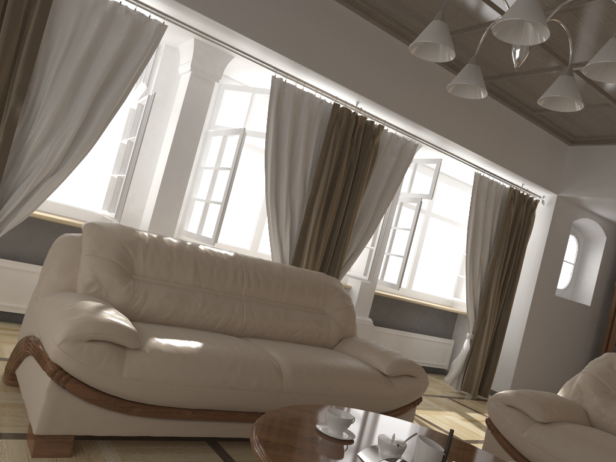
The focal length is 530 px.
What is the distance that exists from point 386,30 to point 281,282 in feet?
7.36

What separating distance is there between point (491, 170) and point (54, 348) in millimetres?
4614

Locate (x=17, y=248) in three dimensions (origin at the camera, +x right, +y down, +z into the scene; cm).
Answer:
(-205, 12, 376)

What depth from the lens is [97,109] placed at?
10.9 feet

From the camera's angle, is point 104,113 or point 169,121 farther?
point 169,121

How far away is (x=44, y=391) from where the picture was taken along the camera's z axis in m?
2.03

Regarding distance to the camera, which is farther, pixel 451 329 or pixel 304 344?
pixel 451 329

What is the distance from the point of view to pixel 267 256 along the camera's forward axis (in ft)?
16.5

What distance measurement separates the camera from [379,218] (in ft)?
15.2

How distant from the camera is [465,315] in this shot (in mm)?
6390

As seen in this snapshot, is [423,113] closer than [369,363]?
No

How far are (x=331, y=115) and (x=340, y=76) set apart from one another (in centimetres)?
31

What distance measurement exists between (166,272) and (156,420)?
821 millimetres

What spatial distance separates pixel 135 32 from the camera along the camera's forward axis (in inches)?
132

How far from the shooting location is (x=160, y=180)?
154 inches

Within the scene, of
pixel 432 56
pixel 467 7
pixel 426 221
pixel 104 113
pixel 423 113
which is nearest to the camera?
pixel 432 56

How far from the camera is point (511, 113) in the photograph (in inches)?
205

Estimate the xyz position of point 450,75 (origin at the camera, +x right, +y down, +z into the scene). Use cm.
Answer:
(125, -137, 469)

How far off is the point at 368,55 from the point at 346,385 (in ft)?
8.46

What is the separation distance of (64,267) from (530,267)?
16.0ft

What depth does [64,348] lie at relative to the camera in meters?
2.01

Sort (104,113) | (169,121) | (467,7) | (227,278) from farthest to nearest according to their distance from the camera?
(169,121)
(467,7)
(104,113)
(227,278)

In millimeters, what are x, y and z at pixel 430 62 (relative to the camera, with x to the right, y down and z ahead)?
(1040, -1428, 4531)
